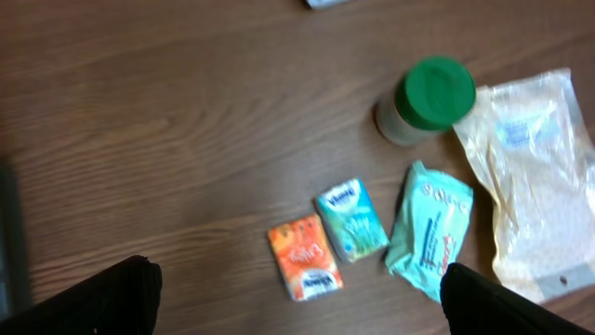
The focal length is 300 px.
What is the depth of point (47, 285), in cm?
29.3
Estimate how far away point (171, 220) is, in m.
0.312
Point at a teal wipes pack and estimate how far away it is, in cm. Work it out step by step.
Location: (432, 218)
Opposite edges: (409, 281), (447, 175)
Size in the image = sqrt((447 - 409)**2 + (281 - 175)**2) = 113 px
Actual size ~ 11.8 cm
Depth = focal length * actual size / size in the image = 300 * 11.8 / 113 = 31.3 cm
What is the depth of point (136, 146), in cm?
32.0
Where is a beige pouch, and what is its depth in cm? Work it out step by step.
Location: (523, 136)
Opposite edges: (508, 83), (567, 292)
Size in the image = sqrt((567 - 508)**2 + (292 - 83)**2) = 217 px
Actual size ~ 23.2 cm
Depth = focal length * actual size / size in the image = 300 * 23.2 / 217 = 32.1 cm
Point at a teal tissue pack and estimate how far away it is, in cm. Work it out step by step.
Location: (344, 205)
Opposite edges: (336, 186), (365, 255)
Size in the image = sqrt((365 - 336)**2 + (255 - 186)**2) = 75 px
Actual size ~ 7.2 cm
Depth = focal length * actual size / size in the image = 300 * 7.2 / 75 = 28.8 cm
